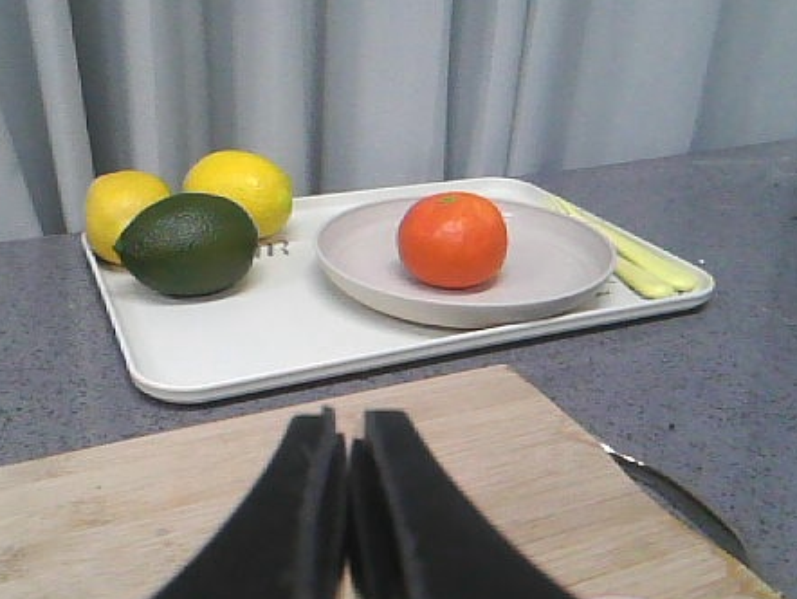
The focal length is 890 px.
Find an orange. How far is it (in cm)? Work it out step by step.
Location: (451, 231)
Edge pixels: (397, 239), (507, 239)
Apparent size = 507 - 397 = 110 px
True size ≈ 6.9 cm
Depth = focal length · true size / apparent size = 890 · 6.9 / 110 = 55.8 cm
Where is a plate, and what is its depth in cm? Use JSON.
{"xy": [559, 258], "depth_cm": 62.0}
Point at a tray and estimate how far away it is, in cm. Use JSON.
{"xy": [283, 329], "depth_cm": 52.3}
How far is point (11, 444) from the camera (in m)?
0.416
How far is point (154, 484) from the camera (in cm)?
36.4
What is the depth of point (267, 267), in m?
0.606
